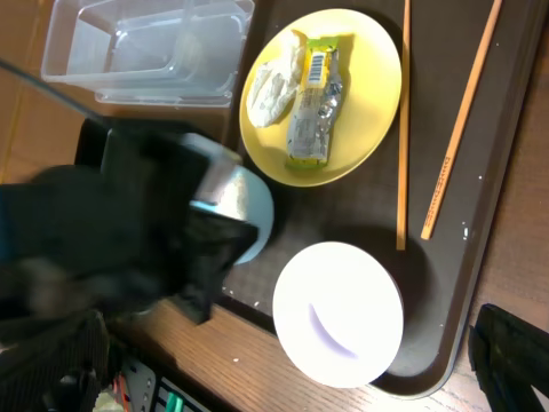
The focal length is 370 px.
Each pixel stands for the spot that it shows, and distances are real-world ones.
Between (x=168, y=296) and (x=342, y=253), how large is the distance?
0.145 m

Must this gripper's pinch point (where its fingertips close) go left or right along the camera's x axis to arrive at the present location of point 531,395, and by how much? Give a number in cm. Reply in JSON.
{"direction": "right", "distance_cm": 5.5}

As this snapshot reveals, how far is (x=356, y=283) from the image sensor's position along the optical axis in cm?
33.3

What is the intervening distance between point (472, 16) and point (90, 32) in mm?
555

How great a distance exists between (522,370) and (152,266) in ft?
0.726

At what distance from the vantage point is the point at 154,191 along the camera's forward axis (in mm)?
253

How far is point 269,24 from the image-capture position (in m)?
0.440

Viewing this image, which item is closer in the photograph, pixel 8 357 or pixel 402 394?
pixel 8 357

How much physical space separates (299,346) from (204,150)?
0.201 meters

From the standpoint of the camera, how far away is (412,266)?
1.054ft

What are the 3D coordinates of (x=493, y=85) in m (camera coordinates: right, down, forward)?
(0.180, -0.099, 0.298)

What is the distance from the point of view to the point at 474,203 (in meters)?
0.298

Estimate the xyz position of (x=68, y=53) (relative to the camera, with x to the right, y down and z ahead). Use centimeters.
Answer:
(-31.9, -23.6, 57.5)

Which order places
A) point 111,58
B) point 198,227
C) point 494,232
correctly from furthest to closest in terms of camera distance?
point 111,58
point 494,232
point 198,227

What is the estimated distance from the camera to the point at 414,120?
0.332 metres

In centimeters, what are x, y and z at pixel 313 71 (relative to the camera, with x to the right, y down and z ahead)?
(4.0, -13.4, 36.8)

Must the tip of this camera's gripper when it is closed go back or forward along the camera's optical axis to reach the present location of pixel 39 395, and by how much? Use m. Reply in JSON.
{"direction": "back", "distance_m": 0.024}

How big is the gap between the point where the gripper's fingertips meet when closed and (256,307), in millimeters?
325

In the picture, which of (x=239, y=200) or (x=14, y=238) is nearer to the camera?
(x=14, y=238)

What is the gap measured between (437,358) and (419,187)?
0.474ft

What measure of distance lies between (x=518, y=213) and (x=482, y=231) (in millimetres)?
29

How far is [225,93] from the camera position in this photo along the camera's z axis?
459mm

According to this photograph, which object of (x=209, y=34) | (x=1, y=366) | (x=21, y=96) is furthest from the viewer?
(x=21, y=96)

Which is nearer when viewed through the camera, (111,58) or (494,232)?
(494,232)

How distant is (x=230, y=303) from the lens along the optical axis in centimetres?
43.3

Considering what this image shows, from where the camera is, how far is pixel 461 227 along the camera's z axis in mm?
301

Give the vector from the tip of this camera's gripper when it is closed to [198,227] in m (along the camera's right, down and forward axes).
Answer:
(-0.056, -0.019, 0.170)
